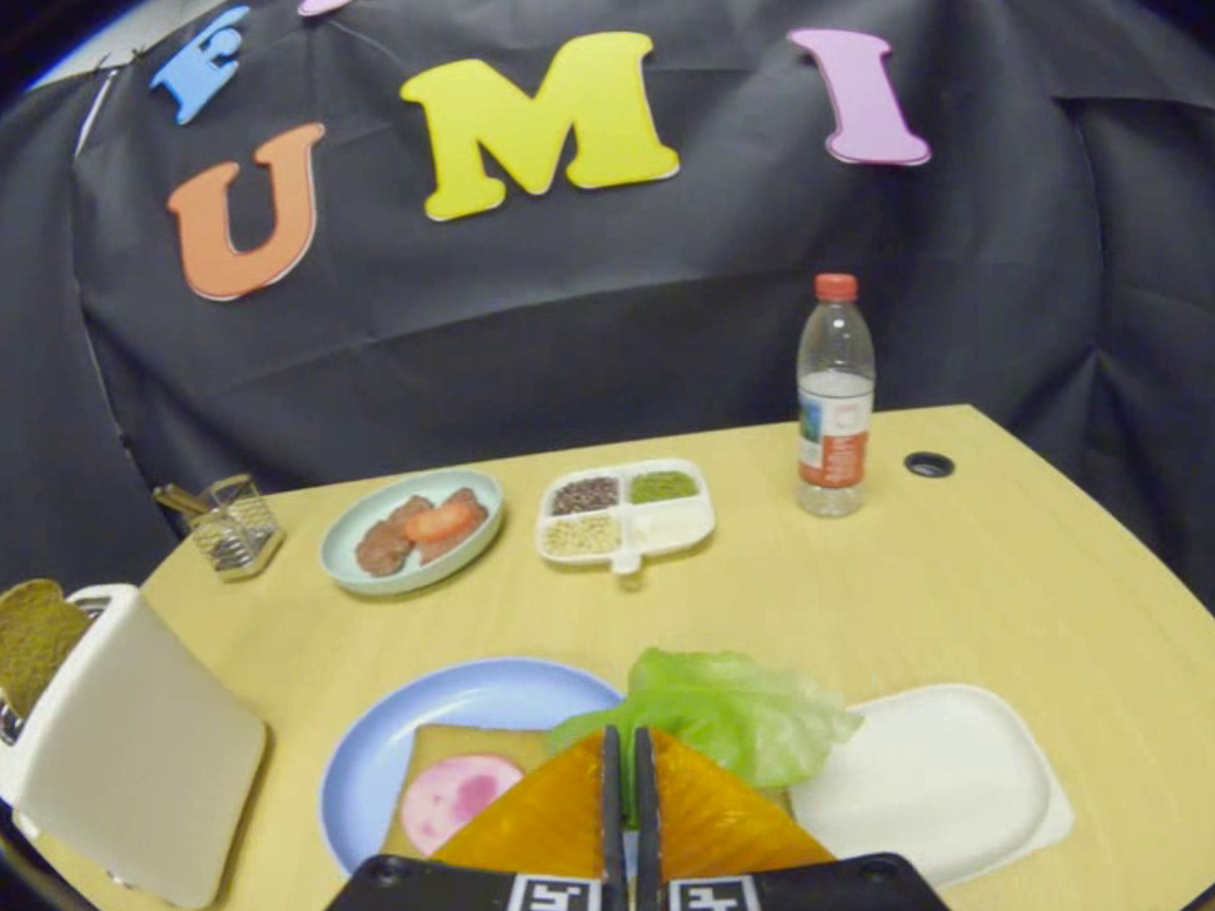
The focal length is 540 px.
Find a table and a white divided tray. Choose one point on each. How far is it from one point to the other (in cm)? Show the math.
Table: at (1066, 573), depth ≈ 33.5 cm
White divided tray: at (628, 515), depth ≈ 48.8 cm
Difference in the image plane ≈ 36.4 cm
Depth difference = 48.8 - 33.5 = 15.3 cm
Total distance = sqrt(difference in the image plane^2 + depth difference^2) = sqrt(36.4^2 + 15.3^2) = 39.5 cm
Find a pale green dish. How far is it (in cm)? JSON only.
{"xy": [408, 532], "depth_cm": 49.8}
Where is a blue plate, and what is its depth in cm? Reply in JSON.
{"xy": [400, 723], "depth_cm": 28.8}
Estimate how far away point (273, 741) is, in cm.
27.9
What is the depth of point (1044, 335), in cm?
67.3
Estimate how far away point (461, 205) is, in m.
0.592
